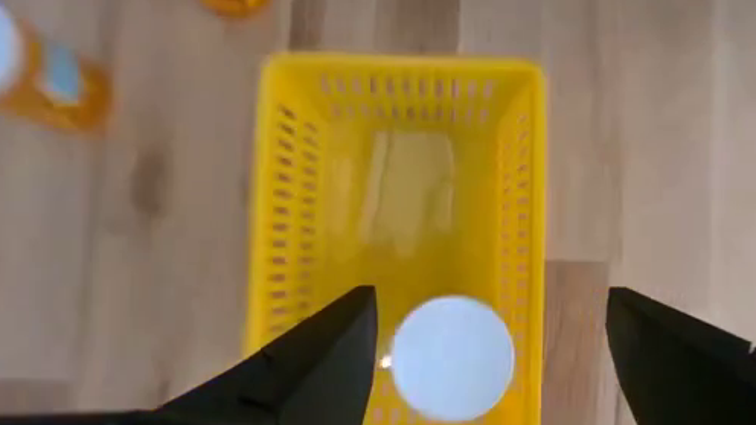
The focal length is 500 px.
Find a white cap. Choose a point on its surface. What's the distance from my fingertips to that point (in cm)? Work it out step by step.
Where the fingertips would meet: pixel (500, 304), depth ≈ 10.9 cm
White cap: pixel (451, 358), depth ≈ 17.9 cm
Ahead = object depth − fingertip depth = 17.9 − 10.9 = 7.0 cm
Right of the fingertips ≈ -1.1 cm
Down from the fingertips ≈ 3.1 cm
Distance = √(ahead² + right² + down²) = √(7.0² + (-1.1)² + 3.1²) = 7.7 cm
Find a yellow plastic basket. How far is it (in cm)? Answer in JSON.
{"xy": [401, 166], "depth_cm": 25.1}
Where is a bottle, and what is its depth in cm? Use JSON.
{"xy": [25, 79], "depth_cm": 20.0}
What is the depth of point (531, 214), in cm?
19.6
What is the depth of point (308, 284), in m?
0.241
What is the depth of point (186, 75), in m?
0.255
